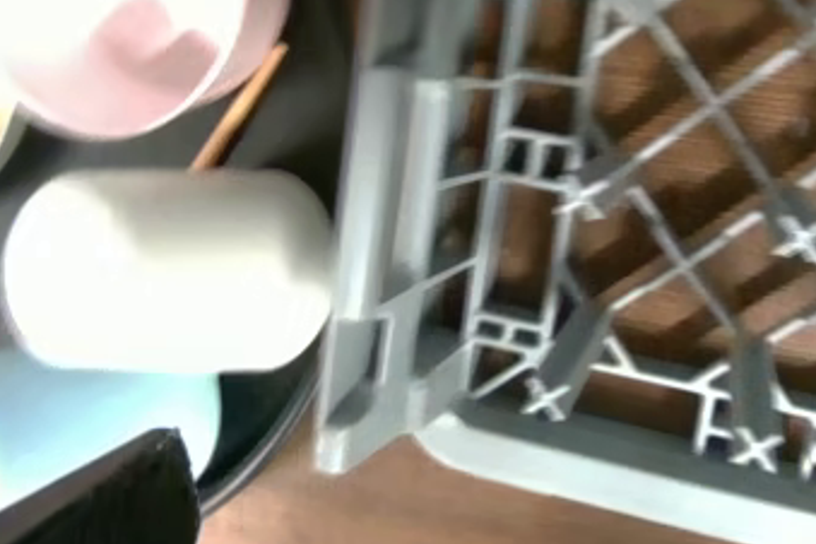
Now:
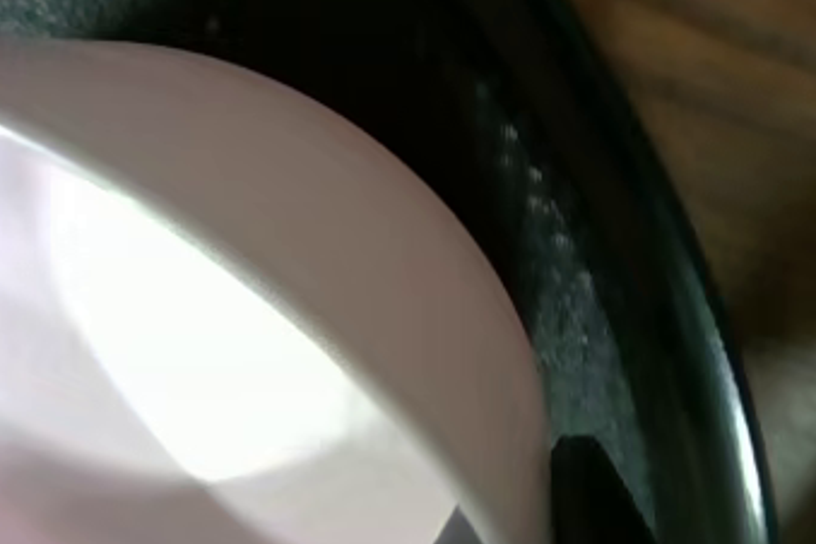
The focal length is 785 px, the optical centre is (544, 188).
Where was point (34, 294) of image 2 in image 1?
out of view
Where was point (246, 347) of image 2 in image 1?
out of view
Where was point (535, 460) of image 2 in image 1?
on the gripper
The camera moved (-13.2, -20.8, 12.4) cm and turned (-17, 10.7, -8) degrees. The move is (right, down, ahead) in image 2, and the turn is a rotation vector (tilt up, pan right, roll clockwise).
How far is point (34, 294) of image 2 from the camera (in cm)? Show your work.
Same point in image 1: out of view, so can't triangulate
Depth ~ 11.5 cm
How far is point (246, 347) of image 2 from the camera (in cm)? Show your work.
Same point in image 1: out of view, so can't triangulate
Depth ~ 11.5 cm
